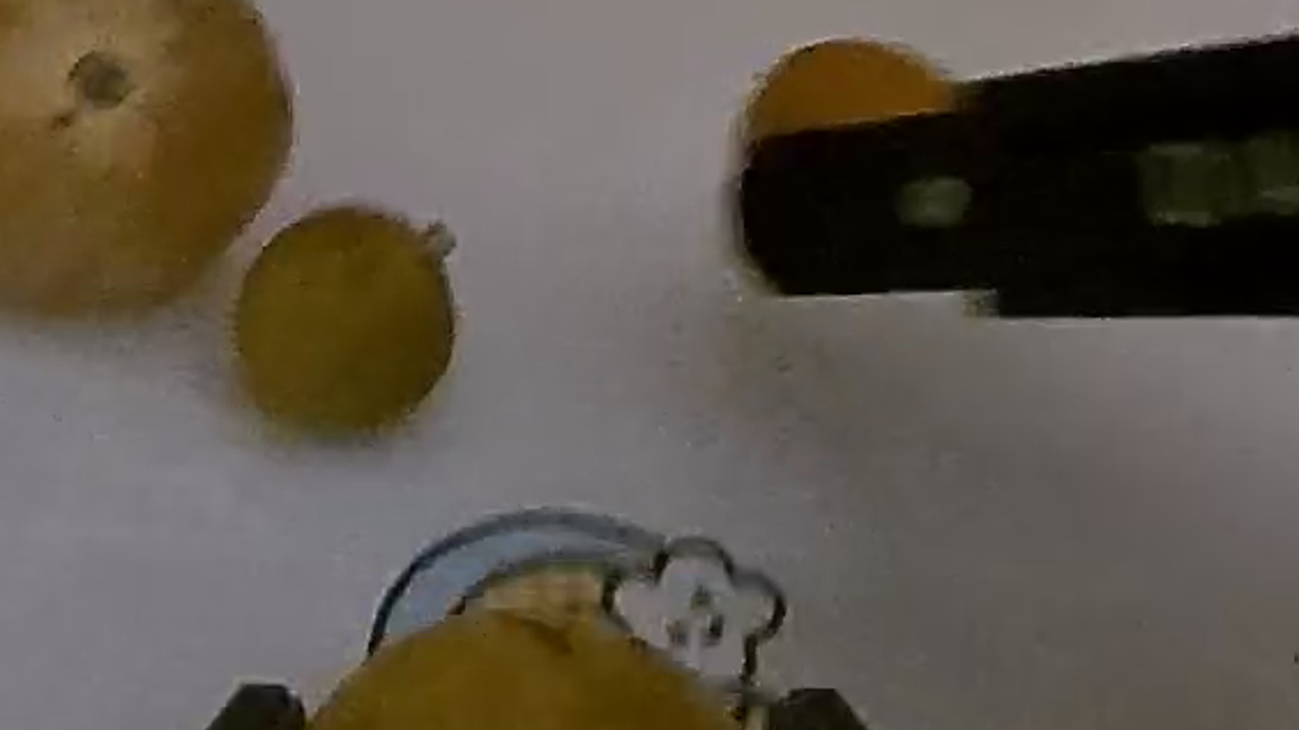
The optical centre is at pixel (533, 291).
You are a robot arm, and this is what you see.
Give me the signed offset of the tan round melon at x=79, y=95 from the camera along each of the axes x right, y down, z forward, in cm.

(-5.3, -2.6, 19.4)

